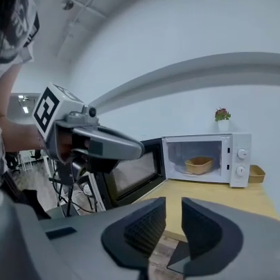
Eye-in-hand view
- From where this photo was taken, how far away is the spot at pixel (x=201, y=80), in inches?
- That's 25.9 in.
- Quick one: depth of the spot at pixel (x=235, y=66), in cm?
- About 46.4 cm from the camera.
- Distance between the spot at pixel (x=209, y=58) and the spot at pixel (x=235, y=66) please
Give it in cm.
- That's roughly 22.5 cm.
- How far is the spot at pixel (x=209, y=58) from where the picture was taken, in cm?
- The depth is 49.1 cm.
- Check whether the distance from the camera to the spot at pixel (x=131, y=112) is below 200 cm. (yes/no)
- yes
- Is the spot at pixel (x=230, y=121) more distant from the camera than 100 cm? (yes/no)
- no
